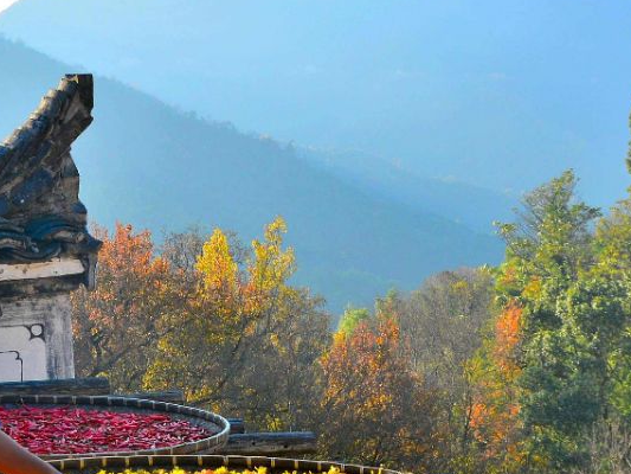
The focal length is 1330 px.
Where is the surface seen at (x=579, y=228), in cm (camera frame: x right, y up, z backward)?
(923, 30, -4632)

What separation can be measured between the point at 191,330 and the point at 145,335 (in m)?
1.02

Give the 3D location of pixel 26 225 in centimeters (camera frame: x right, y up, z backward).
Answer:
(-189, 7, -871)

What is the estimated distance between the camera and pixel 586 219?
4661 cm

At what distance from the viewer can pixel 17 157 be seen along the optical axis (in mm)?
8896

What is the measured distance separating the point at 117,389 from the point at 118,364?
150 centimetres

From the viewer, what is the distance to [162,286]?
2955 cm

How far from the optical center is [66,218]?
28.8 ft

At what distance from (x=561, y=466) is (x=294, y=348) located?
7.89 meters

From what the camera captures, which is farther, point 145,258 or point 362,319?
point 362,319

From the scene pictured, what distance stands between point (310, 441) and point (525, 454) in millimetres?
29223

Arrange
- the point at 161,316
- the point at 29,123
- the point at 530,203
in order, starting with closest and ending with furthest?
the point at 29,123 < the point at 161,316 < the point at 530,203

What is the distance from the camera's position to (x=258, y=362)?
94.3 ft

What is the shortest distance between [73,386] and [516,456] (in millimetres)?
28805

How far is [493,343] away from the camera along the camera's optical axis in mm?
43797

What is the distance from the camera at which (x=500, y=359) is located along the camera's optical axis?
42.2 metres

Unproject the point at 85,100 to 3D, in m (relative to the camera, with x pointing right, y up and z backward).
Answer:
(-1.59, 0.94, -9.29)

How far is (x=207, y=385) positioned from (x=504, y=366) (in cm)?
1593

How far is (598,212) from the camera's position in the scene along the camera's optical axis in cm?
4627

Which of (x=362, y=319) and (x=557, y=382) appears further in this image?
(x=362, y=319)

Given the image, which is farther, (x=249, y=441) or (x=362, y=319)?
(x=362, y=319)

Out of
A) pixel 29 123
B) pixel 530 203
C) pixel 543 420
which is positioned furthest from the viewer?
pixel 530 203

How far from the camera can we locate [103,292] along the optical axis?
29.5 metres
